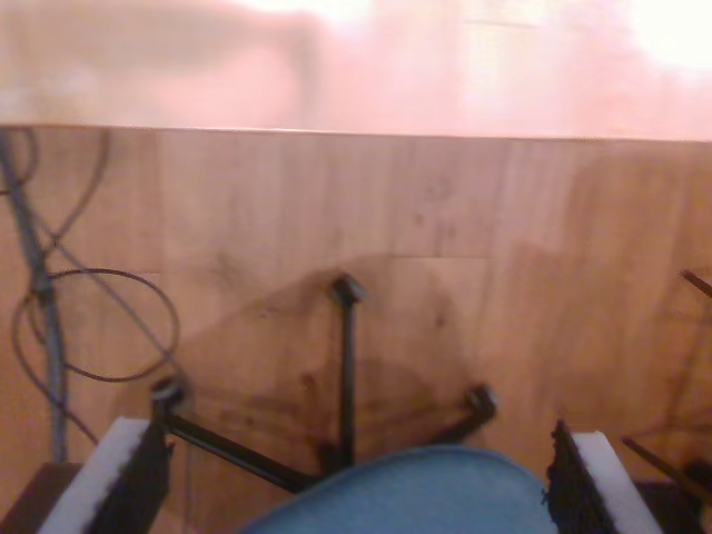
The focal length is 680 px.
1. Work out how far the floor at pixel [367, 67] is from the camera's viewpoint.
Estimated at 32.4 cm.
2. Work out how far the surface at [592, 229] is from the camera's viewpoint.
Estimated at 76.7 cm.
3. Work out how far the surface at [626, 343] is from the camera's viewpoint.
Estimated at 83.9 cm.
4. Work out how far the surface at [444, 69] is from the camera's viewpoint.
Estimated at 33.2 cm.
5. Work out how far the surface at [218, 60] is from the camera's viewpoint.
Estimated at 31.2 cm.
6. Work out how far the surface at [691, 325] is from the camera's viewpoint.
Estimated at 84.6 cm.
